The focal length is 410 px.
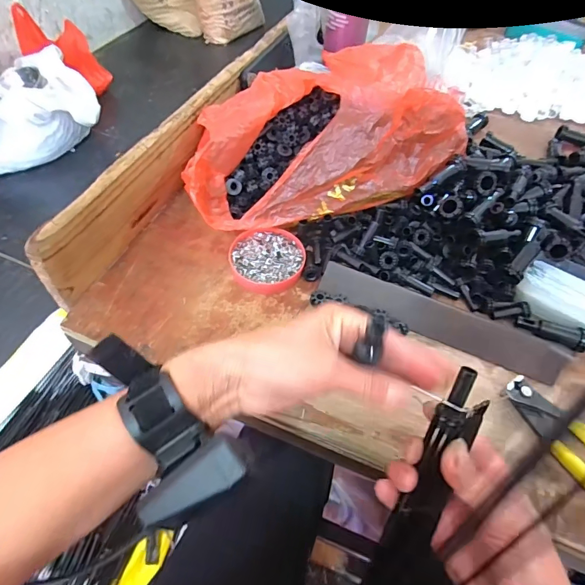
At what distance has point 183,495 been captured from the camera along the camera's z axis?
23.9 centimetres

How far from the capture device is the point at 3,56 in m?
1.859

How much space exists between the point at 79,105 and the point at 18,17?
40.9 centimetres

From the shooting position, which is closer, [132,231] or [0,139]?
[132,231]

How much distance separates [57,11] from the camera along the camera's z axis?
1.952 meters

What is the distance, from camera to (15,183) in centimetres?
168.2

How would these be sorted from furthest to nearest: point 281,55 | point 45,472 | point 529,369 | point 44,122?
point 44,122
point 281,55
point 529,369
point 45,472

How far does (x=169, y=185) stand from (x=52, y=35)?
2.133 metres

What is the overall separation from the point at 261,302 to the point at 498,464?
252 mm

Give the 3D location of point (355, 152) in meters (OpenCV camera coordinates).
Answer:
(0.064, -0.143, 0.416)

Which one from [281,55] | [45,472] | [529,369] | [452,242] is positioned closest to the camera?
[45,472]

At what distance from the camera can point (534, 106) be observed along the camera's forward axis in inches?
27.44

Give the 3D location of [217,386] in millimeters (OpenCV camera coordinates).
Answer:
(-47, 59, 257)

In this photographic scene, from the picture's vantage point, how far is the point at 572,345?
409mm

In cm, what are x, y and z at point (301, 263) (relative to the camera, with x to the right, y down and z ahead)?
(1.0, -3.2, 44.5)

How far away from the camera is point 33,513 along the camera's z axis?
22.4cm

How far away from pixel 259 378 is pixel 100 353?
9.9 cm

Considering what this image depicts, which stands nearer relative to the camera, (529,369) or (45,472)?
(45,472)

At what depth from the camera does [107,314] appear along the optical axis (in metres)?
0.406

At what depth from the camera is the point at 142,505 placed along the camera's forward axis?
244mm

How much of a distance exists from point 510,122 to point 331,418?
612 millimetres

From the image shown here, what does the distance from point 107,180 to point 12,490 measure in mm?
269

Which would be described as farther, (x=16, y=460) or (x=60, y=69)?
(x=60, y=69)
